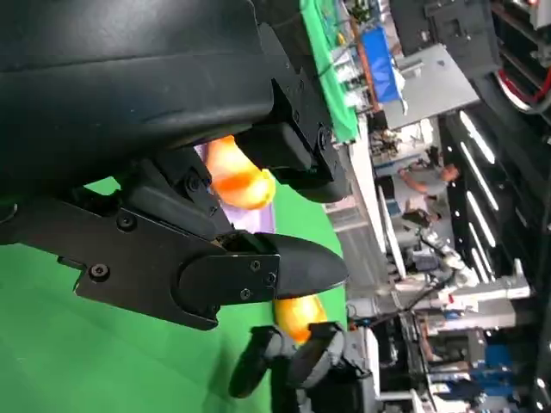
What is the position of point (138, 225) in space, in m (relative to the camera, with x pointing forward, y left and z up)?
(0.081, 0.034, -0.004)

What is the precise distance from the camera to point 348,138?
1173 millimetres

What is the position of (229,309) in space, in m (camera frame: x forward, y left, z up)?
(0.333, 0.050, -0.100)

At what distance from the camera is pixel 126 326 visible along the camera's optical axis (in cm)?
21.4

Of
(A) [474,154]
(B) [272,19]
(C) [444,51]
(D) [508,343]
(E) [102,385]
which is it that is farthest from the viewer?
(A) [474,154]

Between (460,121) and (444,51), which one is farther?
(460,121)

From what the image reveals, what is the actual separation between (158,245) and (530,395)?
224.10 inches

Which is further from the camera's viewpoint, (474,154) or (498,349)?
(474,154)

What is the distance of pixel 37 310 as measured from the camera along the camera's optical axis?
168mm

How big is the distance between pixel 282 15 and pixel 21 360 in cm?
99.0

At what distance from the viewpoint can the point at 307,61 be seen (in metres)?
1.01

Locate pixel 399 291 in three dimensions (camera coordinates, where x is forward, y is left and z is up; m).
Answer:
(2.847, -1.008, -0.705)

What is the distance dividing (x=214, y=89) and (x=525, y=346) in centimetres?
555.9

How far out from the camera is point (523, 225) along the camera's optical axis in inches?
191.02

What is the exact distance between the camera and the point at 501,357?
14.242ft

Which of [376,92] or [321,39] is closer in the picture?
[321,39]

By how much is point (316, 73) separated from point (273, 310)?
82.8cm

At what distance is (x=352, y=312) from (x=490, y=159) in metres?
3.65

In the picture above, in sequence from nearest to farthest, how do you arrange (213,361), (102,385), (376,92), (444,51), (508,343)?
(102,385)
(213,361)
(376,92)
(444,51)
(508,343)

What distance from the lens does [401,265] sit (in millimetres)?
2946

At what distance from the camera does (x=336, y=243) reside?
85.3 centimetres

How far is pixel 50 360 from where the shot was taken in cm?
16.8

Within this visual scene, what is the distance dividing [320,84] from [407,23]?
1.57 meters
